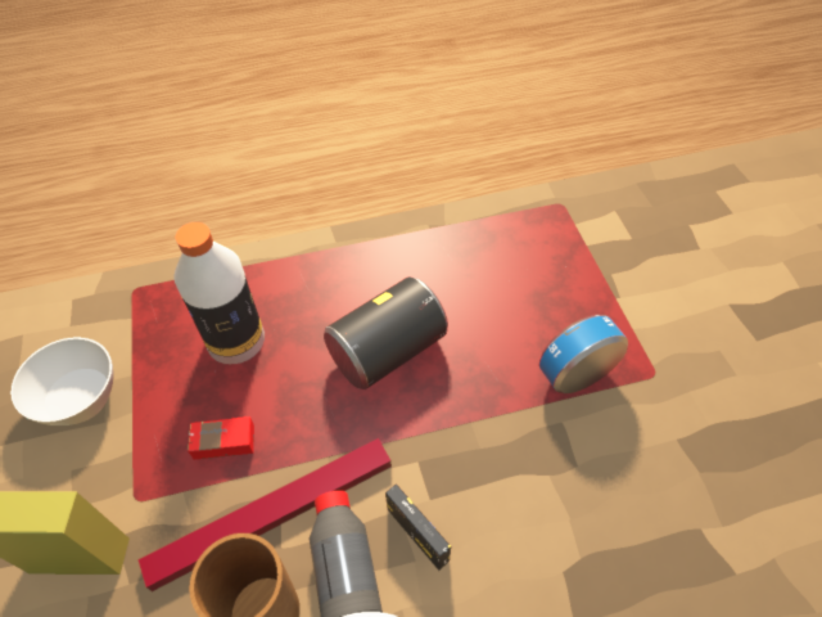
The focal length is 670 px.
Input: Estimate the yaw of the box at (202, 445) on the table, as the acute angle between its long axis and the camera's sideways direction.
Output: ~6 deg
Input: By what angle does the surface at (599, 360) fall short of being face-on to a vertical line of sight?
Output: ~90 deg
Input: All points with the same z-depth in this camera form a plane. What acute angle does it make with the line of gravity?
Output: ~54 deg
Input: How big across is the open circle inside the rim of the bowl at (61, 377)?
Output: ~9 cm
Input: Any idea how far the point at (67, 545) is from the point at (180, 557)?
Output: ~10 cm
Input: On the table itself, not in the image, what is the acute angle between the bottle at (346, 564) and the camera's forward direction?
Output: ~13 deg
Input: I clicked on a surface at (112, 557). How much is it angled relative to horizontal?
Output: ~90 deg
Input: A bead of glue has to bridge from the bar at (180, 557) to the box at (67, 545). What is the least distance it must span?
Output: ~2 cm
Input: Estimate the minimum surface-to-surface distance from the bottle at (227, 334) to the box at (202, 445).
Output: ~8 cm
